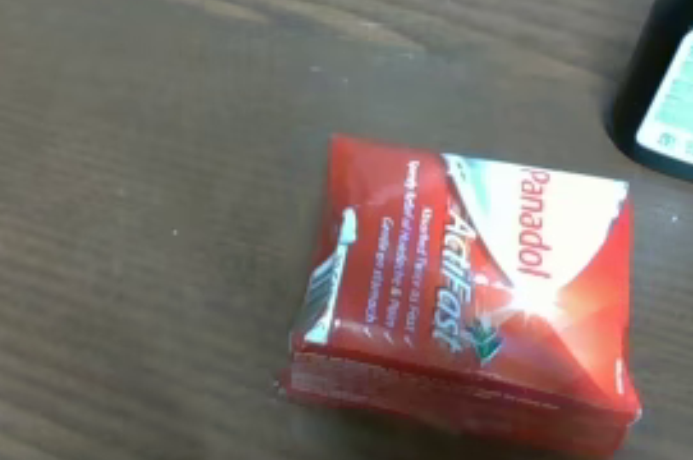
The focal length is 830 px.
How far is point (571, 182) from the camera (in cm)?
22.9
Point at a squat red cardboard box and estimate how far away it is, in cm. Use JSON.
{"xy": [459, 330], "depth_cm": 20.1}
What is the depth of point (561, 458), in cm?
21.4
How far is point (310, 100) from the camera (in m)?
0.29
